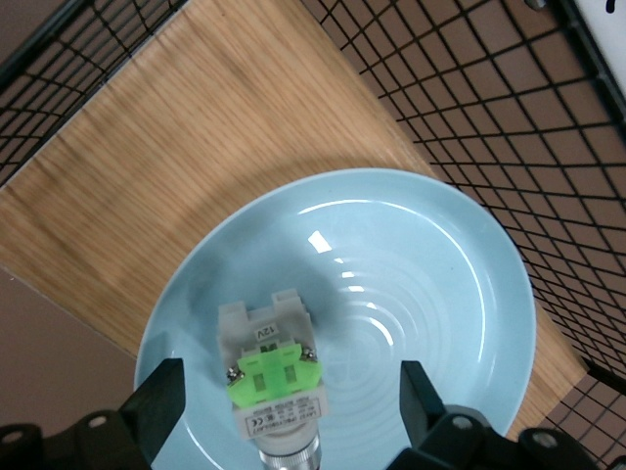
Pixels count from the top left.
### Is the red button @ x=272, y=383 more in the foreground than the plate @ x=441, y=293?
yes

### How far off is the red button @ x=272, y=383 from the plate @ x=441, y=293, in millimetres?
about 93 millimetres

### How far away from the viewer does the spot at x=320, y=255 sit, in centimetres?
about 16.8 centimetres

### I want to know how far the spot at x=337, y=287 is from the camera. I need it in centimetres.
about 17.4 centimetres

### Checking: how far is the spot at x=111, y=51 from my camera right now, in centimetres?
about 13.4 centimetres

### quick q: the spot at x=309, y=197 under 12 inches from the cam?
yes

